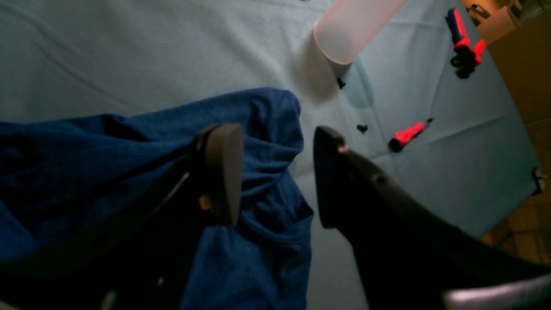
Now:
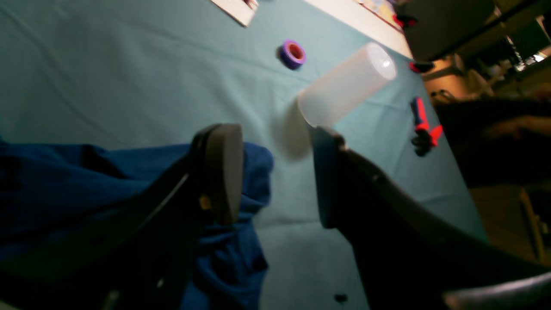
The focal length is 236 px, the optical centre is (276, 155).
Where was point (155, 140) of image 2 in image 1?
[171, 100]
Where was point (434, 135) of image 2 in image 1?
[477, 51]
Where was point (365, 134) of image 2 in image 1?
[396, 62]
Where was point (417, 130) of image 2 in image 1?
[457, 48]
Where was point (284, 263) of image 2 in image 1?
hidden
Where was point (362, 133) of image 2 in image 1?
[391, 61]
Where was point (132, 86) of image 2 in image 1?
[134, 46]
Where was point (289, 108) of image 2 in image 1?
[305, 45]
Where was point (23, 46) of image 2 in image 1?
[13, 23]
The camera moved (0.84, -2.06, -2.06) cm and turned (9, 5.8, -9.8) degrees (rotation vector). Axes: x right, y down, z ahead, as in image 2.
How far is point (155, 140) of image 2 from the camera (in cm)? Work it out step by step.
In image 1: (171, 100)
Lens distortion: small
Without the rotation = (171, 100) rotated by (-9, -5.8, 9.8) degrees = (153, 117)
Parallax in y = 117 − 140 = -23 px
Pixels from centre = 117 − 155 = -38 px
Depth = (focal length × move down − pixels from centre × move ahead) ÷ parallax = (236 × (-2.06) − (-38) × (-2.06)) ÷ (-23) = (-486.16 − 78.28) ÷ (-23) = -564.44 ÷ (-23) = 24.5 cm
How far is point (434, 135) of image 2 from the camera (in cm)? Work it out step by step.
In image 1: (477, 51)
Lens distortion: small
Without the rotation = (477, 51) rotated by (-9, -5.8, 9.8) degrees = (442, 128)
Parallax in x = 442 − 434 = 8 px, too small to triangulate
Estimated depth ≈ 63.1 cm
